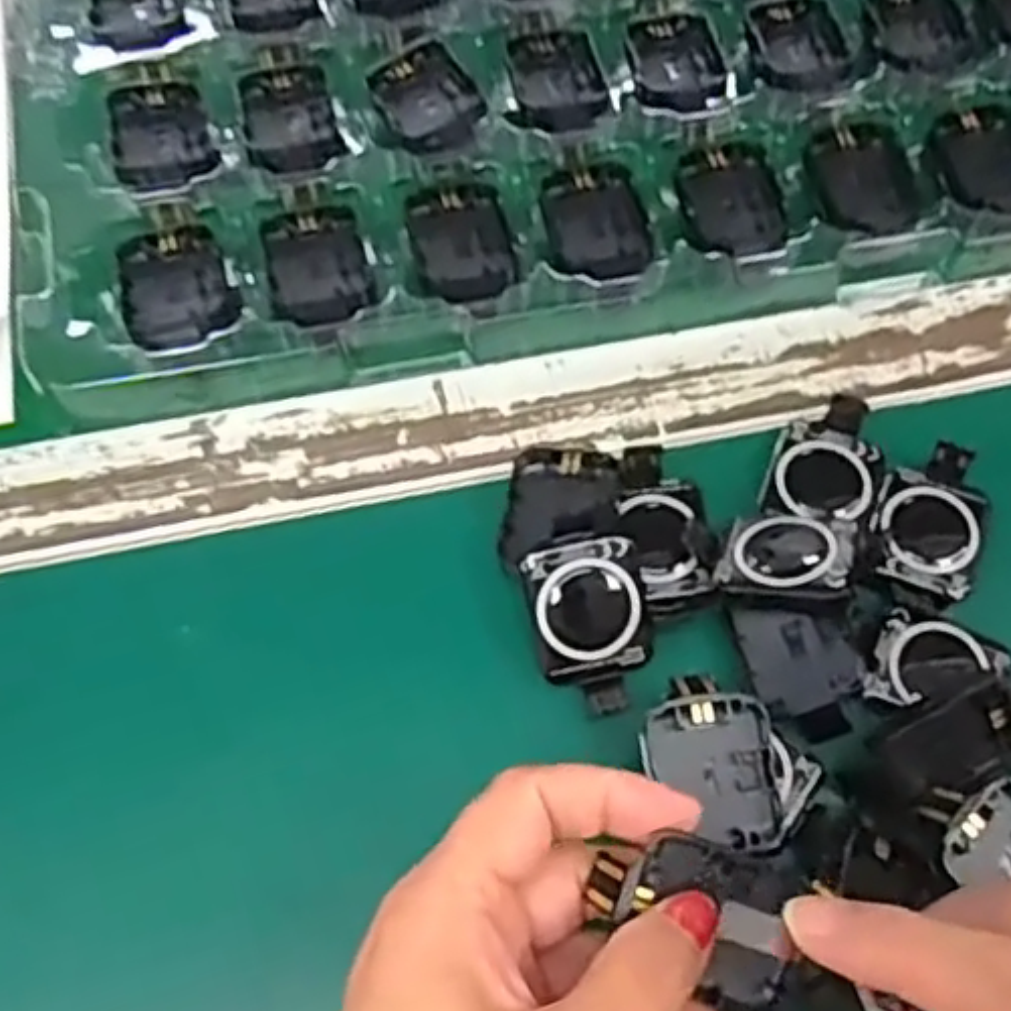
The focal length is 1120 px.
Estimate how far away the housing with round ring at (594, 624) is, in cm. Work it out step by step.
Endpoints: (571, 539), (613, 712)
Physical span ~ 5.0 cm
Span in pixels = sqrt((613 - 571)**2 + (712 - 539)**2) = 178 px
Distance from the camera = focal length * physical span / span in pixels = 1120 * 5.0 / 178 = 31.5 cm
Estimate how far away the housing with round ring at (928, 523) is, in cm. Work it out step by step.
Endpoints: (940, 441), (940, 607)
Physical span ~ 5.0 cm
Span in pixels = 607 - 441 = 166 px
Distance from the camera = focal length * physical span / span in pixels = 1120 * 5.0 / 166 = 33.7 cm
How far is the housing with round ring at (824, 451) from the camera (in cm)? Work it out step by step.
Endpoints: (842, 394), (842, 524)
Physical span ~ 4.0 cm
Span in pixels = 524 - 394 = 130 px
Distance from the camera = focal length * physical span / span in pixels = 1120 * 4.0 / 130 = 34.5 cm
